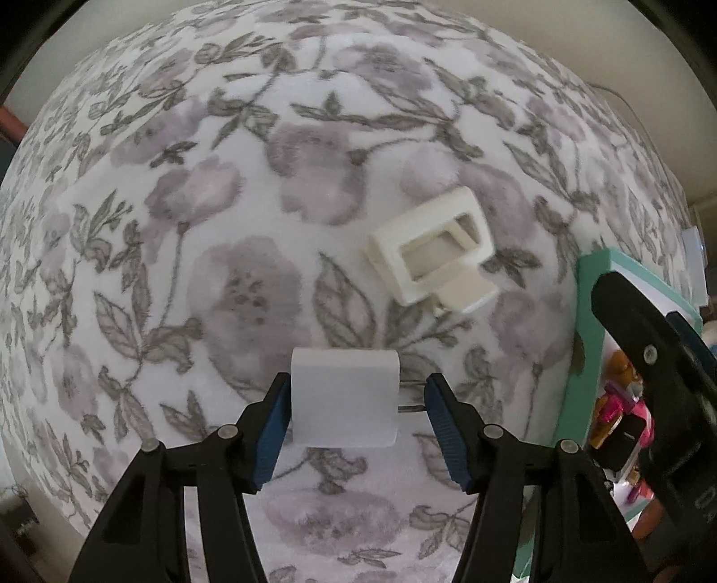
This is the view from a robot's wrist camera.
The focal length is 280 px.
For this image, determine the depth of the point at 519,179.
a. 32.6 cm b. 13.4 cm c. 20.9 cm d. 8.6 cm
b
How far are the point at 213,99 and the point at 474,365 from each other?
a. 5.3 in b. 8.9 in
b
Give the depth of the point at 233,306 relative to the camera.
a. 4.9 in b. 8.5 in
a
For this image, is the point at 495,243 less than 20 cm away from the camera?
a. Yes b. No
a
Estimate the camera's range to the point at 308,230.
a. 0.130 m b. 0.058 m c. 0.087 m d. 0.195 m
a
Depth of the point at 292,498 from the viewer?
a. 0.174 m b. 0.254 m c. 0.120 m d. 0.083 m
c
